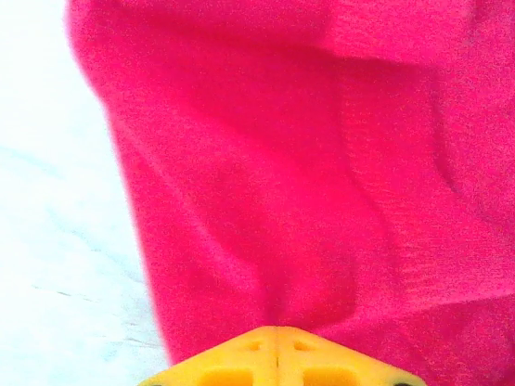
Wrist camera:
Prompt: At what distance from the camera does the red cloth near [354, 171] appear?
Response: Around 10.4 centimeters.

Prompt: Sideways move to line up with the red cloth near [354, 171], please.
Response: Right: 2.2 centimeters.

